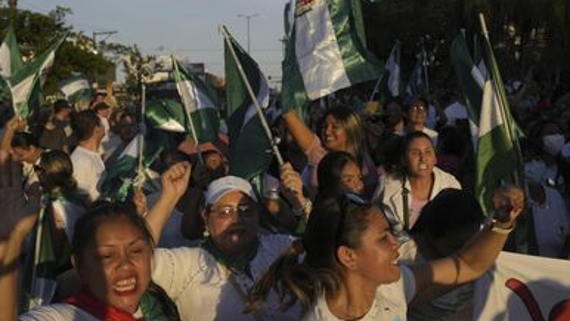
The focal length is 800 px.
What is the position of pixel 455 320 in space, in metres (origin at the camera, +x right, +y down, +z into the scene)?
(0.72, 0.68, 3.42)

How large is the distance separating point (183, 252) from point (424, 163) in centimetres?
195

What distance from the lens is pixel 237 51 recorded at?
18.9ft

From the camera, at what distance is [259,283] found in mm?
3025

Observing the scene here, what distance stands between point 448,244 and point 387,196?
4.36 feet

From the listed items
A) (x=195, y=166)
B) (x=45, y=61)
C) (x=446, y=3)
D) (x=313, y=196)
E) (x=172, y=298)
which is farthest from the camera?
(x=446, y=3)

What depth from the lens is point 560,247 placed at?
542 centimetres

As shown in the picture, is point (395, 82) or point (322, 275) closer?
point (322, 275)

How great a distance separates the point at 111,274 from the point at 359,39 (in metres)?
3.83

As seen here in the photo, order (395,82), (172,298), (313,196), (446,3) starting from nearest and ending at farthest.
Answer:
1. (172,298)
2. (313,196)
3. (395,82)
4. (446,3)

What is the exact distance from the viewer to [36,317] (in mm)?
2542

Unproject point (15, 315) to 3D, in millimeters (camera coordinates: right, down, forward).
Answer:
(-775, 446, 2300)

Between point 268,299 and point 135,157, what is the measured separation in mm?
3258

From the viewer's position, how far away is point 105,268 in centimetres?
274

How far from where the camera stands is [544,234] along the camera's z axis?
17.8 ft

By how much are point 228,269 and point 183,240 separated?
59.4 inches

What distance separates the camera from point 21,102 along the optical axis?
9336mm

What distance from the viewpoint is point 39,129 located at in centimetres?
1079

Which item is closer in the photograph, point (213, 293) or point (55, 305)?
point (55, 305)

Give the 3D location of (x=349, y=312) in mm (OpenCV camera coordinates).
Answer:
(220, 522, 2763)

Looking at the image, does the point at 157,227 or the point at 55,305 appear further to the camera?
the point at 157,227

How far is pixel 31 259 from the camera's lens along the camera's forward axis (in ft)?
14.4

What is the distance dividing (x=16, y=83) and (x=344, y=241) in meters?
7.50
